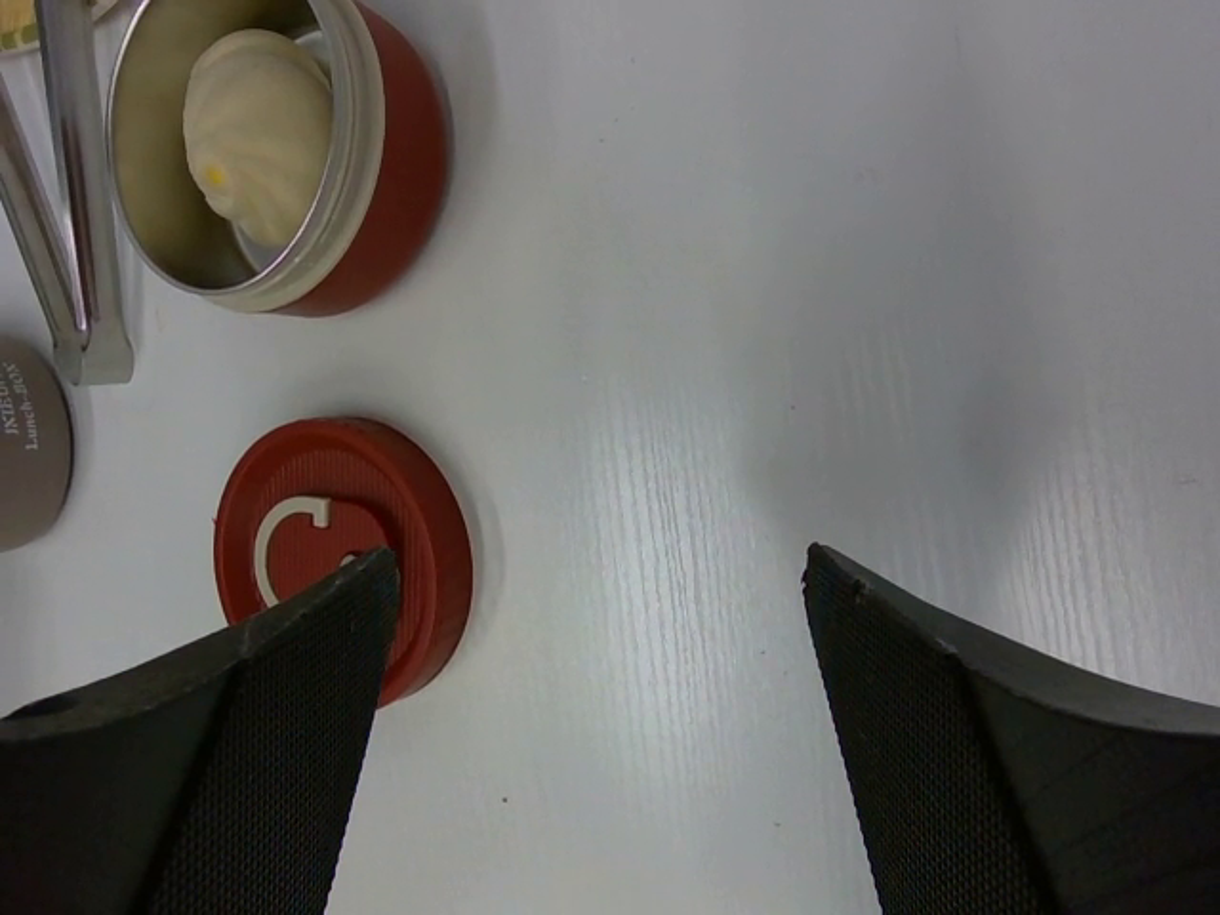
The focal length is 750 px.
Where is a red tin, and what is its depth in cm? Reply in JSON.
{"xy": [401, 172], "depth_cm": 24.1}
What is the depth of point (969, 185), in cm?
19.9
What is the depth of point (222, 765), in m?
0.08
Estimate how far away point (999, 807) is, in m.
0.08
